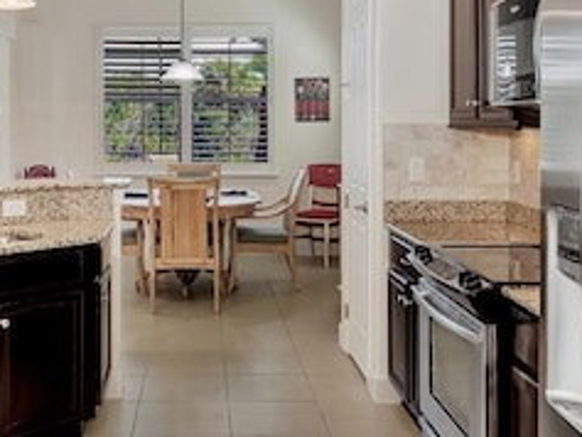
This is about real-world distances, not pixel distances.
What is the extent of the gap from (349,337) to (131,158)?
14.0 feet

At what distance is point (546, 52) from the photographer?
4.90ft

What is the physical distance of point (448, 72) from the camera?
3.82 metres

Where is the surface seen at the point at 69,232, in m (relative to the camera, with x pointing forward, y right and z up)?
(3.31, -1.00, -0.06)

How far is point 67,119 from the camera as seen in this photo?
7.94 metres

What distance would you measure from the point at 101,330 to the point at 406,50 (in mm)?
2058

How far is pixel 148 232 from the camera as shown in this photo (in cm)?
581

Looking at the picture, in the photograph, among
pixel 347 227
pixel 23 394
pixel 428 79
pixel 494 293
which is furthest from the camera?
pixel 347 227

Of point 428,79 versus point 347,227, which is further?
point 347,227

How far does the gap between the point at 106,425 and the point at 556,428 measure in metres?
2.47

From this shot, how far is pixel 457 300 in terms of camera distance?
8.71ft

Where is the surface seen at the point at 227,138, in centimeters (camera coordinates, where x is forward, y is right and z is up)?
(821, -73, 91)

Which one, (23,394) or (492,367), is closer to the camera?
(492,367)

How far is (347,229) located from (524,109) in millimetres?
1740

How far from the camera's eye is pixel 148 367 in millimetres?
4401

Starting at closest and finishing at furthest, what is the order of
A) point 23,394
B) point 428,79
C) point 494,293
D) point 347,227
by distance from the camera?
1. point 494,293
2. point 23,394
3. point 428,79
4. point 347,227

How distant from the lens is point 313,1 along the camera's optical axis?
807 cm

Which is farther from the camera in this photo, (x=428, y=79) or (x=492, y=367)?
(x=428, y=79)

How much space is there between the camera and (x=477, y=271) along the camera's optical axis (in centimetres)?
251

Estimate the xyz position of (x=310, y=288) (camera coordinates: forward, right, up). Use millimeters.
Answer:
(6414, 136, -557)

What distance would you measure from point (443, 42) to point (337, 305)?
2.58 m

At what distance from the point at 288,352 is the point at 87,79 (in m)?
4.53

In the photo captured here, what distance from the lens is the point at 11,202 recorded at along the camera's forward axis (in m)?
3.50
